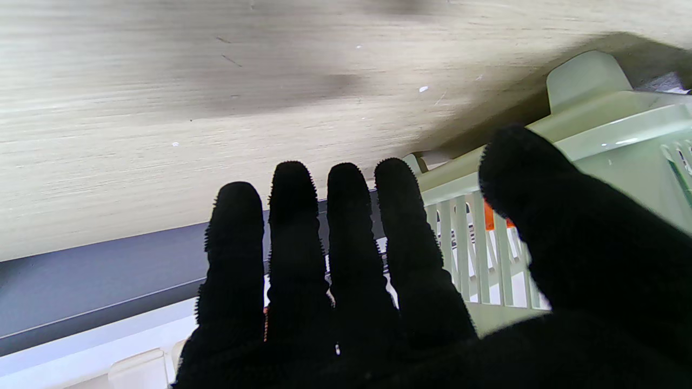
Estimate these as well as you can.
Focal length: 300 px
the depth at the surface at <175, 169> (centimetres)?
21
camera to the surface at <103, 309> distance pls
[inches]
17
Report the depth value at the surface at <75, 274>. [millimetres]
419
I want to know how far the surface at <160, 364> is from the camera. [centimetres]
42
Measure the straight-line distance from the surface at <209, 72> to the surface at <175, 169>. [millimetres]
118
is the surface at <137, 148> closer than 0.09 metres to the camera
No.
